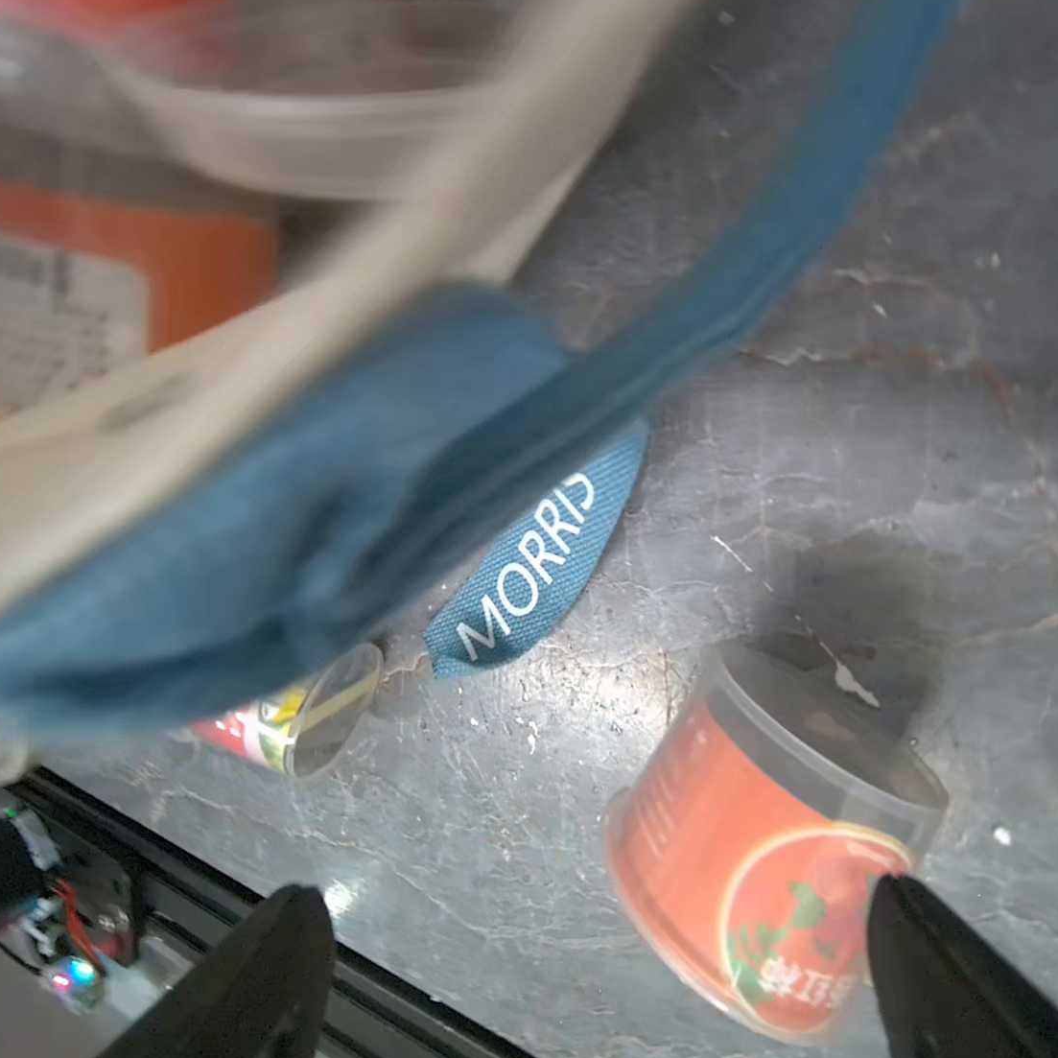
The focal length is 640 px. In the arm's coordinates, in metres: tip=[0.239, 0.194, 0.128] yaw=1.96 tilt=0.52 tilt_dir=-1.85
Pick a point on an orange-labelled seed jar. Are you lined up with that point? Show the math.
Orange-labelled seed jar: pixel (766, 849)
Spot straight below the gripper: (701, 753)
Error right in the picture ≈ 0.016 m
Error up in the picture ≈ -0.013 m
Picture right, in the arm's axes = (cos(yaw), sin(yaw)) = (cos(1.96), sin(1.96)) = (-0.379, 0.925)
Picture up, in the arm's axes = (-sin(yaw), cos(yaw)) = (-0.925, -0.379)
Move = error right × picture right + error up × picture up = 0.016 × (-0.379, 0.925) + (-0.013) × (-0.925, -0.379) = (0.006, 0.020) m
New position = tip + move = (0.239, 0.194) + (0.006, 0.020) = (0.245, 0.214) m
Distance to move = √(0.006² + 0.020²) = 0.021 m
Lined up (within 0.02 m)? 0.021 ≥ 0.02, so no
